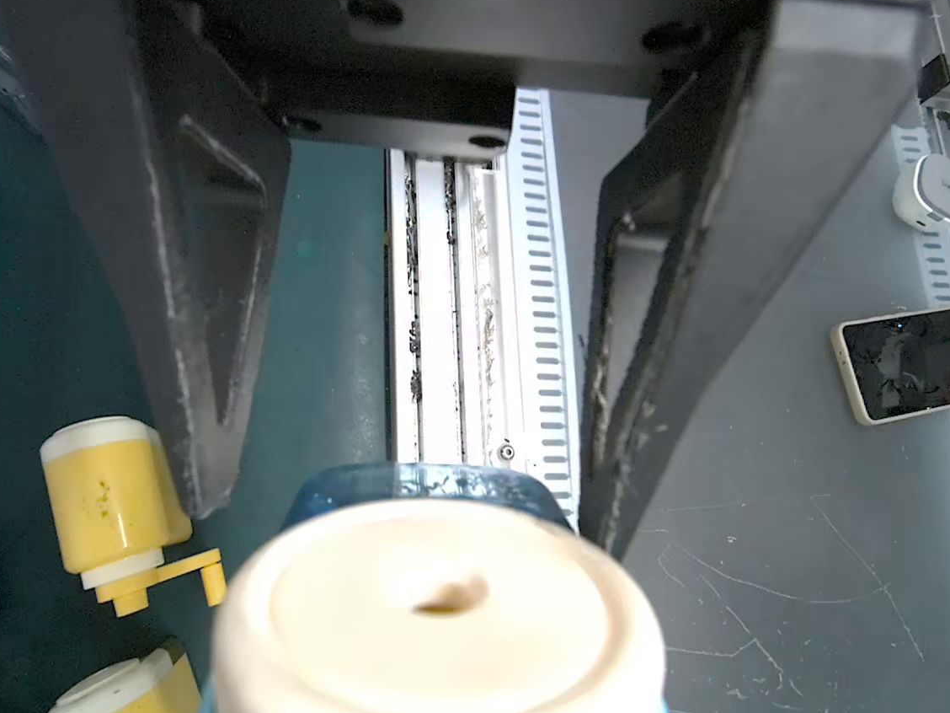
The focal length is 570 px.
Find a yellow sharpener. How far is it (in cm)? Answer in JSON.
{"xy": [109, 480], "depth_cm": 26.1}
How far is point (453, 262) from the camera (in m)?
0.408
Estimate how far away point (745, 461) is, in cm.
41.6
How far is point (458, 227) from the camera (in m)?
0.413
